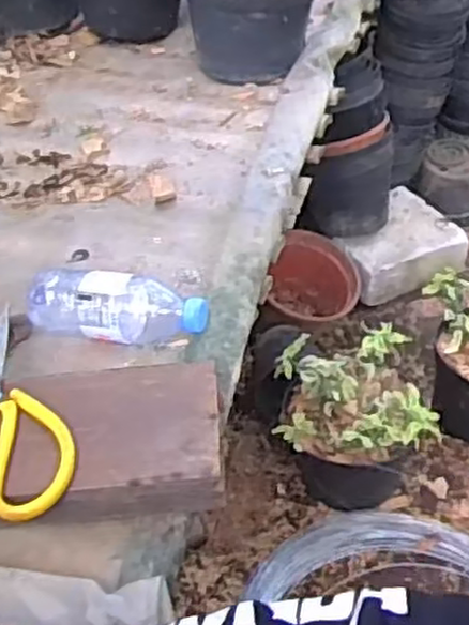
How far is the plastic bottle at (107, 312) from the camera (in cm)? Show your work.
Edge pixels: (29, 295), (208, 321)
Physical size ≈ 14.3 cm
Size in pixels = √((208 − 29)² + (321 − 295)²) = 181 px
Focal length ≈ 830 px
Depth = focal length × physical size ÷ size in pixels = 830 × 14.3 ÷ 181 = 65.6 cm
